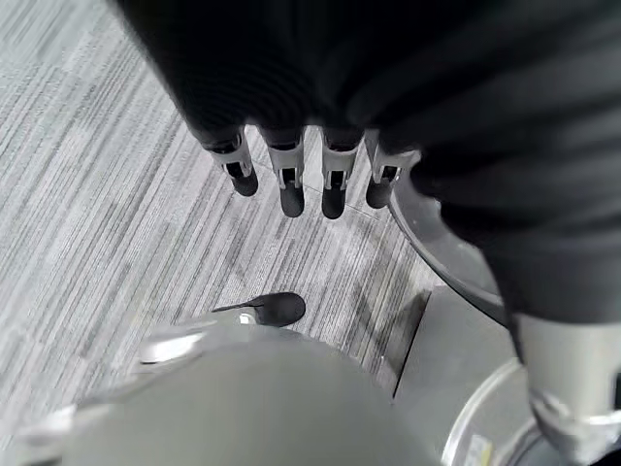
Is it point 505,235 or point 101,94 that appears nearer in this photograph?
point 505,235

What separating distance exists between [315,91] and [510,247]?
0.056 metres

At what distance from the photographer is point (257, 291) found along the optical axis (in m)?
0.583

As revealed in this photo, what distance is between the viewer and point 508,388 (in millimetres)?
384

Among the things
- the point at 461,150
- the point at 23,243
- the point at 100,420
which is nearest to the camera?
the point at 461,150

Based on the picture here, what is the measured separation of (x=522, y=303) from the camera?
0.262 ft

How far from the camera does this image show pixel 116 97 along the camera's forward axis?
55.7 centimetres

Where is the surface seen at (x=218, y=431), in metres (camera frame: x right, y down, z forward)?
(-0.051, 0.093, 0.158)

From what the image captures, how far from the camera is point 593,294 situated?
68 mm

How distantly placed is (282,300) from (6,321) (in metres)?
0.461

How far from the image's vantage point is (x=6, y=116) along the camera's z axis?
0.529m

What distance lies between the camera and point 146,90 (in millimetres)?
569

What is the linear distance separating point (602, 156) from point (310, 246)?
568 millimetres

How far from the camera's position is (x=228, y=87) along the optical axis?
0.074 meters

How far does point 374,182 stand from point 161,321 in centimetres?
51.2

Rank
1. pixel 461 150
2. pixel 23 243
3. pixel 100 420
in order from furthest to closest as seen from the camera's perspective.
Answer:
1. pixel 23 243
2. pixel 100 420
3. pixel 461 150

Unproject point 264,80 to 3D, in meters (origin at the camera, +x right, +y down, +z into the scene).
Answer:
(-0.012, -0.039, 0.069)

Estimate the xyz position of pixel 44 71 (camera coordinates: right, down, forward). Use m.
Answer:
(-0.498, -0.327, 0.547)

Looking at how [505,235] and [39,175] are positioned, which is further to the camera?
[39,175]

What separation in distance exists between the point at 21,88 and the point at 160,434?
0.706 metres

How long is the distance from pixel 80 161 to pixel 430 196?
651mm

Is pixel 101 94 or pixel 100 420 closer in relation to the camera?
pixel 100 420

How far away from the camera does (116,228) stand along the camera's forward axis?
0.534m
